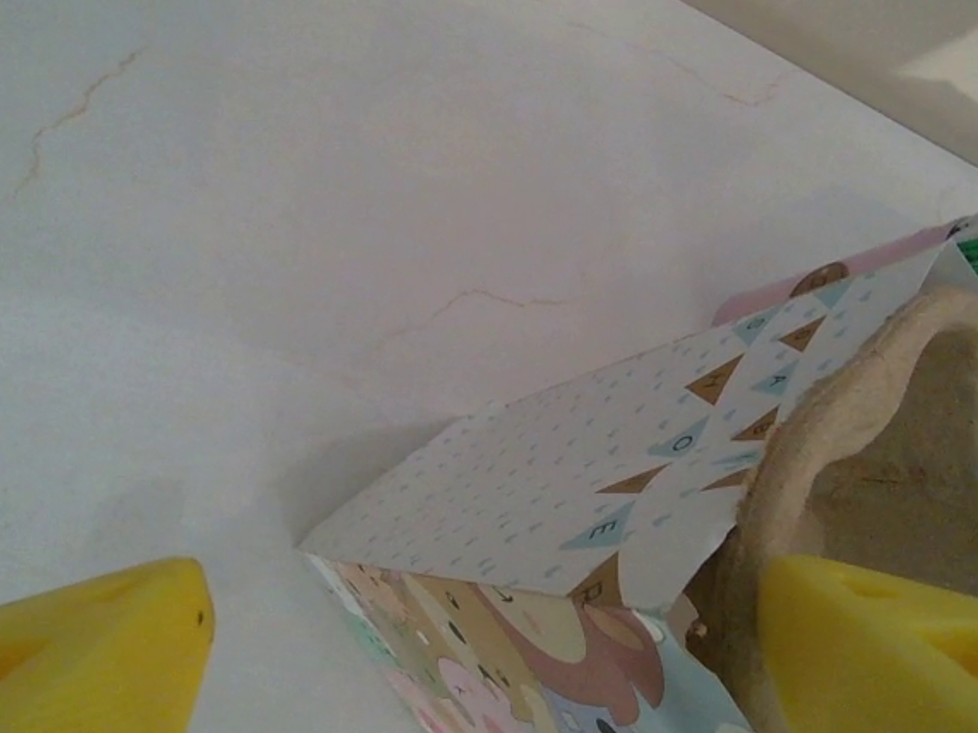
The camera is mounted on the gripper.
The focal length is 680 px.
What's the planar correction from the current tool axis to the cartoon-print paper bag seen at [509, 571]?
0.5 cm right and 2.6 cm down.
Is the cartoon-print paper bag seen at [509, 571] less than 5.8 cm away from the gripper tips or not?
Yep.
